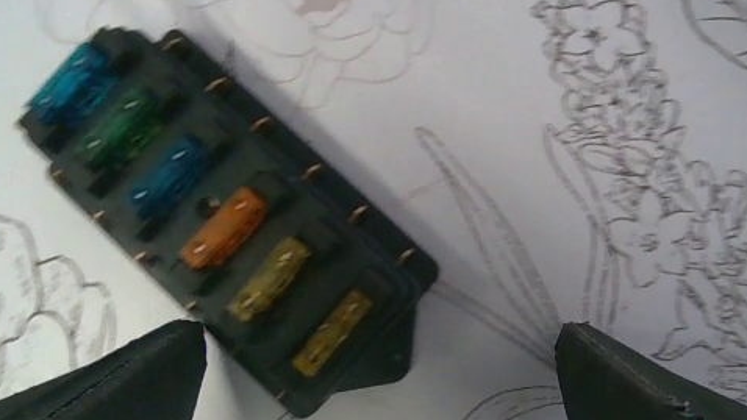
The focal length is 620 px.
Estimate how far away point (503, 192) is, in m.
0.156
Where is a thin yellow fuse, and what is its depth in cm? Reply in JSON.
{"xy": [277, 272], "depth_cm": 12.6}
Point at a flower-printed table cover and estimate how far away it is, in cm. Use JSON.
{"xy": [607, 92], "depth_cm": 15.5}
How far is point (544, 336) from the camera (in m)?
0.154
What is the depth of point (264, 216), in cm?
13.0
